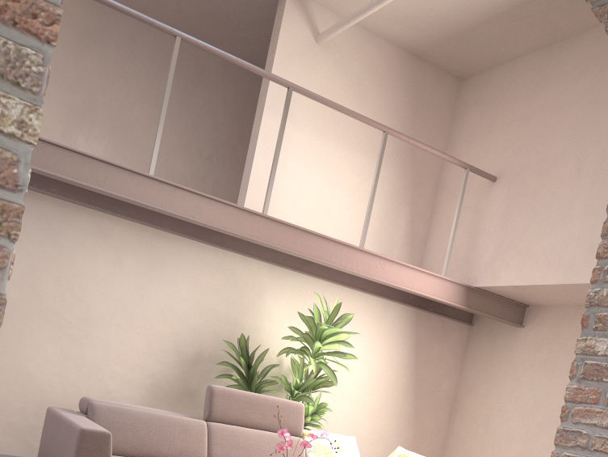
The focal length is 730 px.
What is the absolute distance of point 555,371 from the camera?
6.22m

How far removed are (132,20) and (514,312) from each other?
182 inches

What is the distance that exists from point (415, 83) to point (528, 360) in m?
2.76

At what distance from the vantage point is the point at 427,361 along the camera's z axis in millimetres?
7067

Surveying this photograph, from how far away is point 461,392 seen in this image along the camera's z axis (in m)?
7.14

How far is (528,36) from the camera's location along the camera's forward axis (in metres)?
6.59

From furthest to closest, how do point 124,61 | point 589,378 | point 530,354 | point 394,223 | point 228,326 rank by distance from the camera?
point 124,61 > point 394,223 > point 530,354 > point 228,326 > point 589,378

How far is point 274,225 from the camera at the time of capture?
5.60 m

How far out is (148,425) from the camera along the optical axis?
15.2 feet

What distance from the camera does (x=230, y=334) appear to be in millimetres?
6104

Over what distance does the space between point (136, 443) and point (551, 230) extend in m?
3.57

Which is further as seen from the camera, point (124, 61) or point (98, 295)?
point (124, 61)

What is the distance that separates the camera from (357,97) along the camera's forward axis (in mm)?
7017

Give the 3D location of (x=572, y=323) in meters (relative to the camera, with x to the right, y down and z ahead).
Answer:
(2.30, 0.79, 6.25)

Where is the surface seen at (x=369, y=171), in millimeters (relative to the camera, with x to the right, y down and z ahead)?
(598, -497, 7019)

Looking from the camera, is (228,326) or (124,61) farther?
(124,61)

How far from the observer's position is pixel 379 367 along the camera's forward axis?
6.79m

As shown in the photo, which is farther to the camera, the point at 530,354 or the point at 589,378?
the point at 530,354

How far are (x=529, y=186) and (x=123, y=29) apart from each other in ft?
13.8

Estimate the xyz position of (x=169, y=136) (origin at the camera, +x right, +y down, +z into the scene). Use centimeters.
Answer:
(-136, -89, 795)

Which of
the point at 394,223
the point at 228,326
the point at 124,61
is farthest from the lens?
the point at 124,61

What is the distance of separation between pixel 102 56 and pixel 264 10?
5.51 feet

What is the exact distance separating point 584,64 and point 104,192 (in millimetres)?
3829
